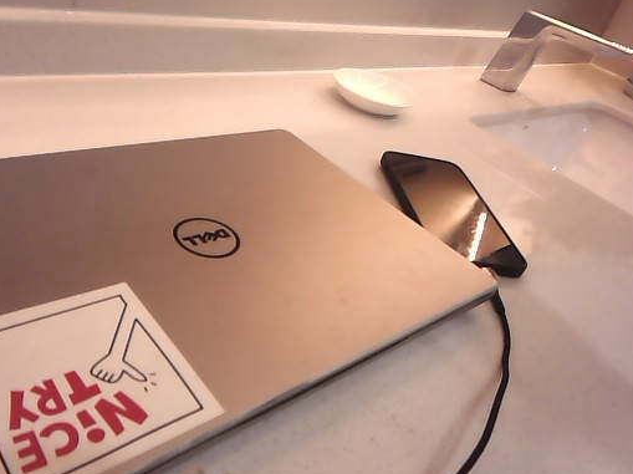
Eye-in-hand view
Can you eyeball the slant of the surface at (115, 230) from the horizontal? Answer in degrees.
0 degrees

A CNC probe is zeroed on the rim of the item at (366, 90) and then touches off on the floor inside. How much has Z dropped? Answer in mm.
14 millimetres

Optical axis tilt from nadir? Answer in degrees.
59 degrees

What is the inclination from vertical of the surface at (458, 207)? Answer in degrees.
90 degrees

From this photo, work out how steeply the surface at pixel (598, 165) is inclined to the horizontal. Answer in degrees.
0 degrees

